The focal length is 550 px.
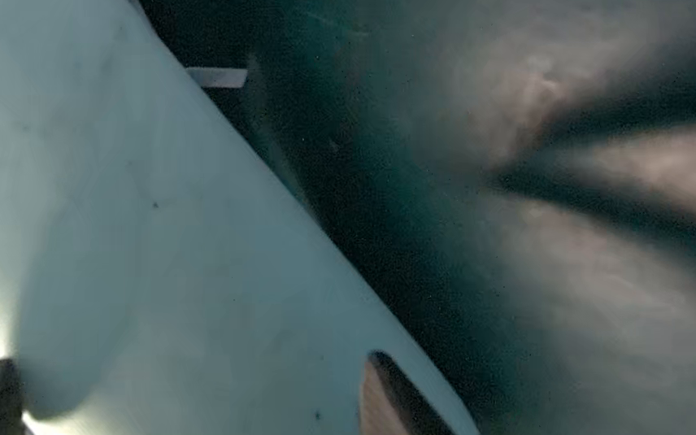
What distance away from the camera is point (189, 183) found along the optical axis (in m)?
0.11

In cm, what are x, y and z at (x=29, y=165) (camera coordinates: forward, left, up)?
(9.0, 5.8, 0.7)

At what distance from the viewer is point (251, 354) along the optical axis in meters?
0.11

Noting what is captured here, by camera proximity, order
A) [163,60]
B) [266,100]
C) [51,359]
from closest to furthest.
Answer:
[51,359] → [163,60] → [266,100]

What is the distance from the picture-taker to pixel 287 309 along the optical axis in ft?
0.38

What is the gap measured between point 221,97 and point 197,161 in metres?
0.04

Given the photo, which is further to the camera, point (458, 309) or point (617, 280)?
point (458, 309)

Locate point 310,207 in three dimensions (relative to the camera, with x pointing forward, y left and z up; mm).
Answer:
(151, 11, 3)

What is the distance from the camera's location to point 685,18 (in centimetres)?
9.0

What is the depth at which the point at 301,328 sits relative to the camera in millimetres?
117

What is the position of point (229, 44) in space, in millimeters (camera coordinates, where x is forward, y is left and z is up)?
(137, 30, 42)

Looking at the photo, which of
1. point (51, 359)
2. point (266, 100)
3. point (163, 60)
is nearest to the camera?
point (51, 359)

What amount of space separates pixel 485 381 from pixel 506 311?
0.82 inches

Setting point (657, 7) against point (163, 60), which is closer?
point (657, 7)

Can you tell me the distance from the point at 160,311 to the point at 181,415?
17mm

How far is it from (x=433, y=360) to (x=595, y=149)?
66 millimetres

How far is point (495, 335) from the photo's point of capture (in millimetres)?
138

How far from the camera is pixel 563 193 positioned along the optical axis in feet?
0.37

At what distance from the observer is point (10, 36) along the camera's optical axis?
0.09m

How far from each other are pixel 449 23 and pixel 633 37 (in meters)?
0.03

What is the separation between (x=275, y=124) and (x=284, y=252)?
0.04 m

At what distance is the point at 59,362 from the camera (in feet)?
0.30

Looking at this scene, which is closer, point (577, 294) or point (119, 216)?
point (119, 216)
